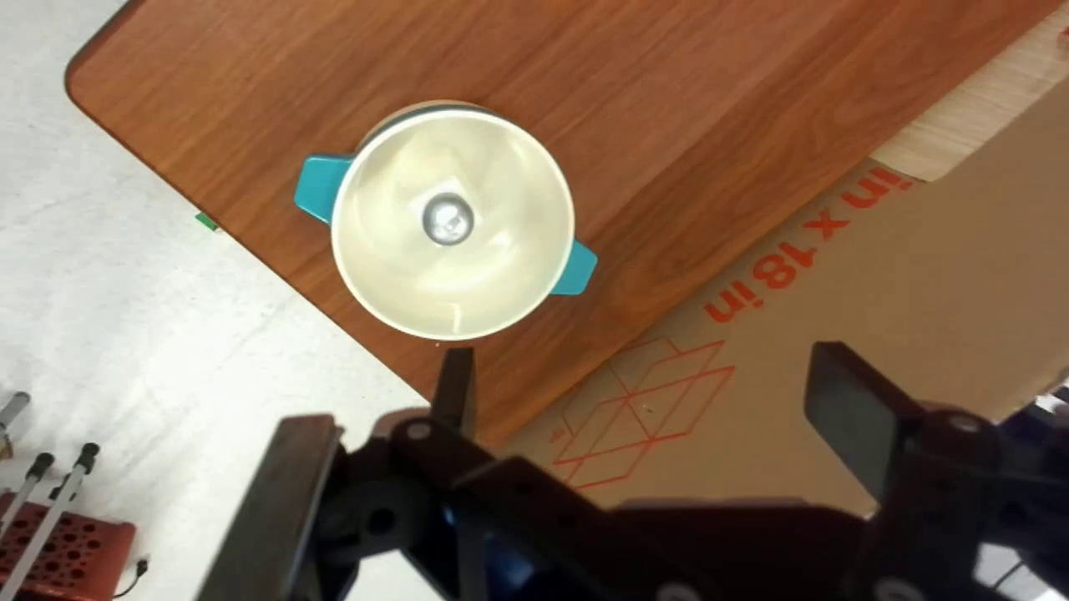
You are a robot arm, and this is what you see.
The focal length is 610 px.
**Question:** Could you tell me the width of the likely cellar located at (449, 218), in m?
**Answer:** I'd put it at 0.024 m.

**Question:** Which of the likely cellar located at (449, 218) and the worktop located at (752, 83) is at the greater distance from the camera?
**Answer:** The worktop lies farther out.

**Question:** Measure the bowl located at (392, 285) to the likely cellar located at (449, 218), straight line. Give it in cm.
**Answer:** approx 9.1 cm

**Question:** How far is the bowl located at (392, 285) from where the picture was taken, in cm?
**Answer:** 36.2 cm or so.

